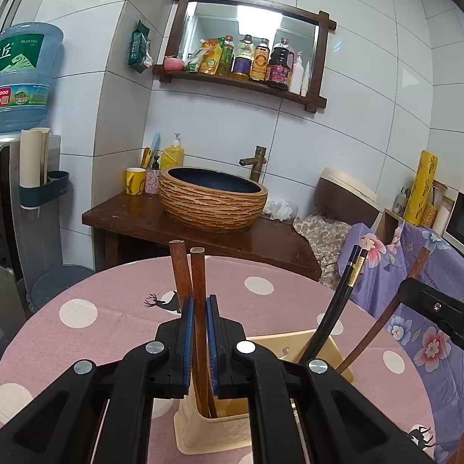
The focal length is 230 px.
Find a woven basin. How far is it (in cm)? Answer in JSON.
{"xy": [213, 198], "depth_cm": 64.0}
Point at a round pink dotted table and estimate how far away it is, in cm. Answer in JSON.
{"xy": [86, 330], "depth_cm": 32.1}
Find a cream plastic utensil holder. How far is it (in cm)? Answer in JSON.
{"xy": [219, 433], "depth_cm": 13.2}
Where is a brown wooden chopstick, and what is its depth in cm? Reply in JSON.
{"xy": [199, 277], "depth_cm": 11.8}
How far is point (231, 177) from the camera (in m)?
0.929
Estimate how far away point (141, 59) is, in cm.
61.9
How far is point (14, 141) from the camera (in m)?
0.454
